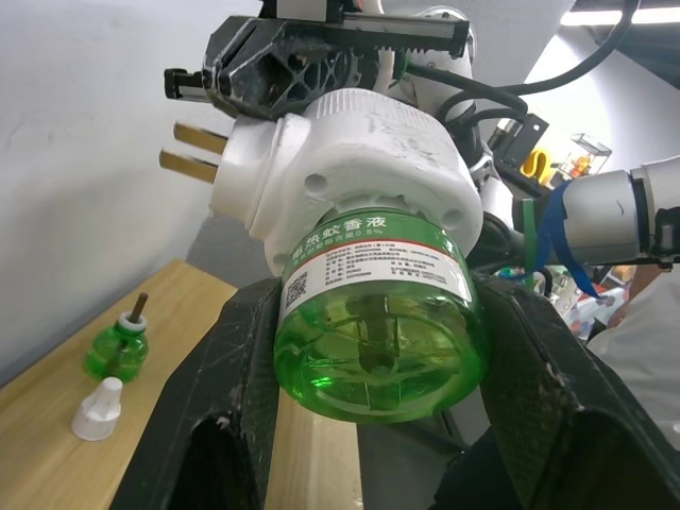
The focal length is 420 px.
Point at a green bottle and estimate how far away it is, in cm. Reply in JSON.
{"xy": [380, 344], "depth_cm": 7.5}
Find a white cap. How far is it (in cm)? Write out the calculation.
Location: (96, 419)
Edge pixels: (86, 439), (116, 378)
Size in pixels = √((116 − 86)² + (439 − 378)²) = 68 px
Real size ≈ 4.0 cm
Distance from the camera = focal length × real size / size in pixels = 420 × 4.0 / 68 = 24.7 cm
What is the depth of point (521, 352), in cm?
6.7
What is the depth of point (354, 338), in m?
0.075
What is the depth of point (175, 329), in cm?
40.5
